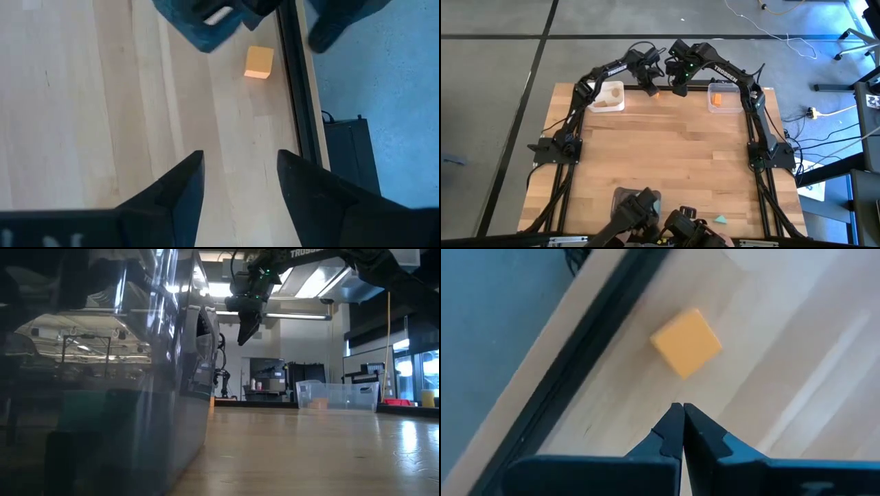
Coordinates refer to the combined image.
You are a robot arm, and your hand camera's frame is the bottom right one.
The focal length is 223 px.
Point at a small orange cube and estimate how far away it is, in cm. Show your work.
Position in the image: (686, 342)
Endpoints: (664, 359), (709, 324)
Apparent span = √((709 - 664)² + (359 - 324)²) = 57 px
Actual span ≈ 3.3 cm
Distance from the camera = focal length · actual span / apparent span = 223 · 3.3 / 57 = 12.9 cm
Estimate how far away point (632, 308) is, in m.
0.146
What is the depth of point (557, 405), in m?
0.141
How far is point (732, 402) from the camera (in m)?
0.175
